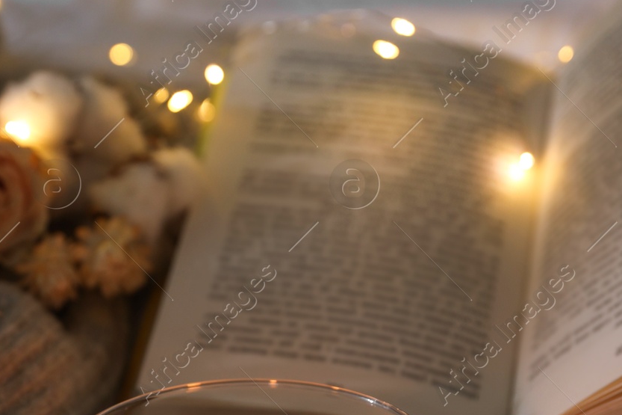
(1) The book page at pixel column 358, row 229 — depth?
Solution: approx. 0.580 m
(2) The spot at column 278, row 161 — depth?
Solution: approx. 0.613 m
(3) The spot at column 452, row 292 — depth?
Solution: approx. 0.561 m
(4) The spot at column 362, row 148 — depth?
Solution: approx. 0.608 m
